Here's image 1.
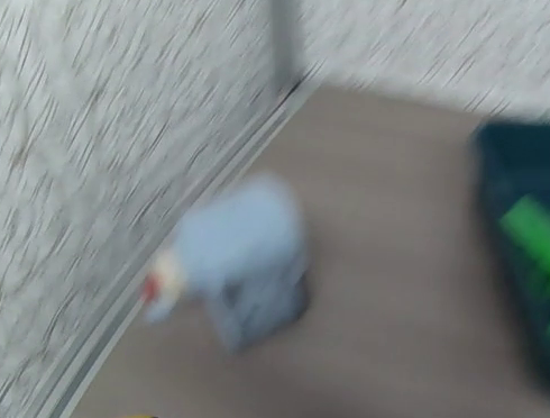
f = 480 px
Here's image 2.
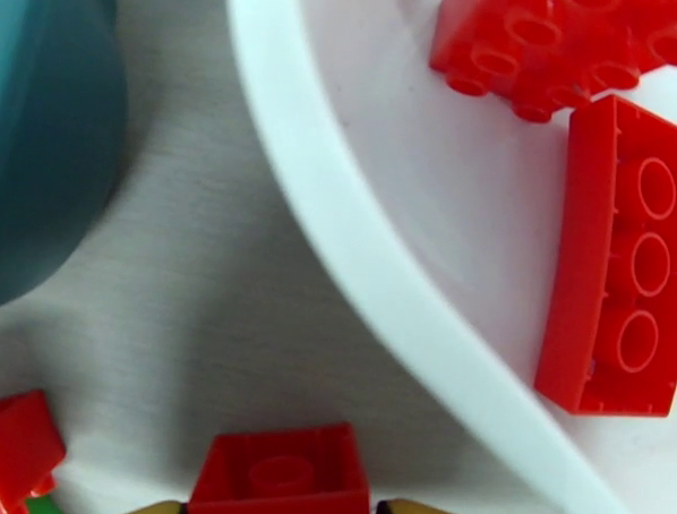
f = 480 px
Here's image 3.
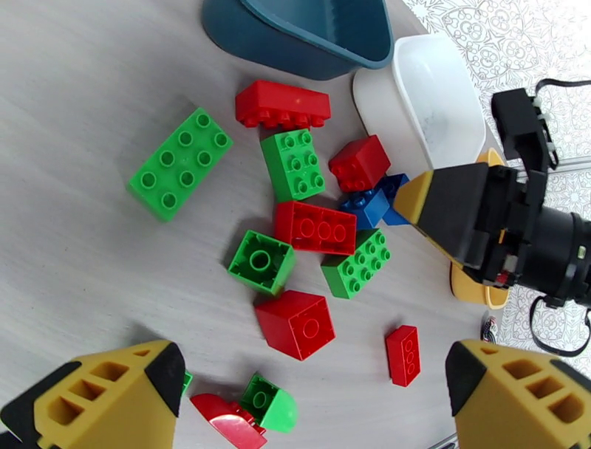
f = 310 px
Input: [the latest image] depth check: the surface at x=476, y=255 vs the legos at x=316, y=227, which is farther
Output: The legos at x=316, y=227.
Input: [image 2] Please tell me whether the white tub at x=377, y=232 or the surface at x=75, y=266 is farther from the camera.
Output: The surface at x=75, y=266.
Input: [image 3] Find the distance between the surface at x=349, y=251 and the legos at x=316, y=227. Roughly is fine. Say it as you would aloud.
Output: Four centimetres.
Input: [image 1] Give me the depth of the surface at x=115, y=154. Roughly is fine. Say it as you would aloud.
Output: Thirty-eight centimetres.
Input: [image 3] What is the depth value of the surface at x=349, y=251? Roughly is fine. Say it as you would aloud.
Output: Twenty-four centimetres.
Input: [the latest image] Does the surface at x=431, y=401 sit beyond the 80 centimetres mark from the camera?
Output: No.
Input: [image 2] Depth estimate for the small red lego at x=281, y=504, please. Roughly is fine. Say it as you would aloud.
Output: Seven centimetres.
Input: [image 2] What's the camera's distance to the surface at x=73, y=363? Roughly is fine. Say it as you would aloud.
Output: Ten centimetres.
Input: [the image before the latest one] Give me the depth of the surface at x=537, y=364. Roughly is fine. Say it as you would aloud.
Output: Ten centimetres.
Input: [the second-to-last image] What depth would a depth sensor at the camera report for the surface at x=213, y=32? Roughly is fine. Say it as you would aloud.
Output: Ten centimetres.
